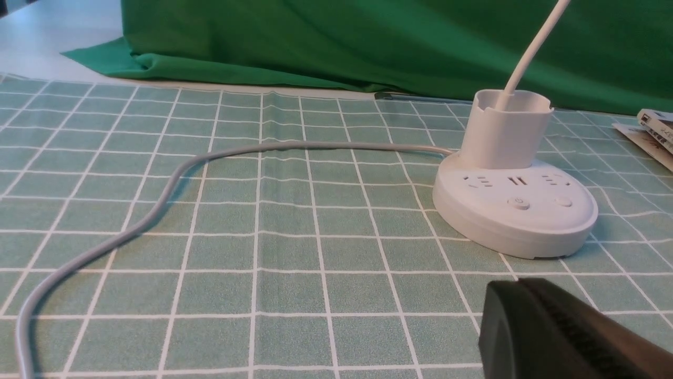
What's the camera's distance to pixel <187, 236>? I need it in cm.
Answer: 33.5 centimetres
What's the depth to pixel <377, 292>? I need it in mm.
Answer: 308 millimetres
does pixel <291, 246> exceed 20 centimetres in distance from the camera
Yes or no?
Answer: yes
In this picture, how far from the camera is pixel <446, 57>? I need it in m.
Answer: 0.573 metres
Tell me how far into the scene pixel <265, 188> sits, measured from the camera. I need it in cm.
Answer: 39.1 centimetres
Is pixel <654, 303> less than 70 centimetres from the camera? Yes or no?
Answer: yes
